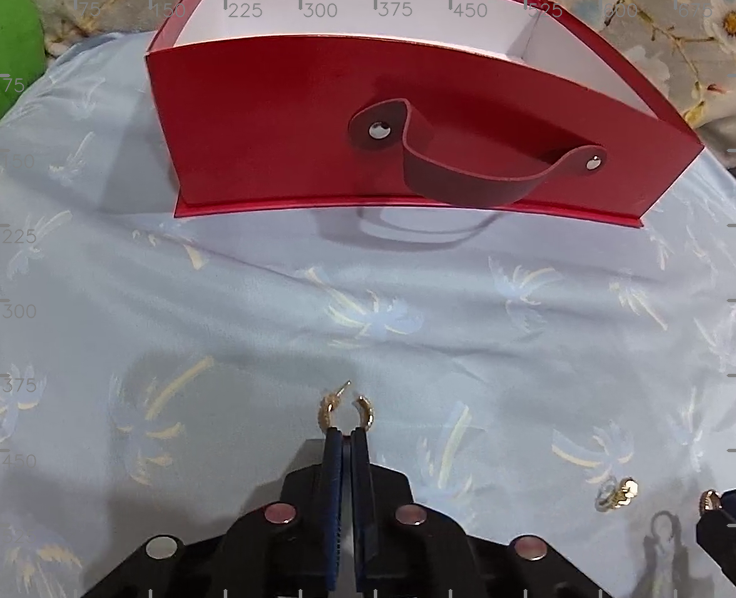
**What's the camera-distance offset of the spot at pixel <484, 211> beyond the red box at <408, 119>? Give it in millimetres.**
77 mm.

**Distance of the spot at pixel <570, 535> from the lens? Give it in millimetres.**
115 mm.

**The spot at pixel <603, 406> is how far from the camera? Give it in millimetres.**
152 mm.

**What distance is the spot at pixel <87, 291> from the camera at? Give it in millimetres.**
143 mm.

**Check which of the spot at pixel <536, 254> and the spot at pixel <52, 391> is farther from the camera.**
The spot at pixel <536, 254>.

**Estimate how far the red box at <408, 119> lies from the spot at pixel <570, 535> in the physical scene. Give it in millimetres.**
175 mm.

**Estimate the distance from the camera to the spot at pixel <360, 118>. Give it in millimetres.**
154 mm.

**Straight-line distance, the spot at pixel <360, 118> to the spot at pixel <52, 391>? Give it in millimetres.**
173 mm.

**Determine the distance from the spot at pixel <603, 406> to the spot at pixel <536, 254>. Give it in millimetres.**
90 mm.

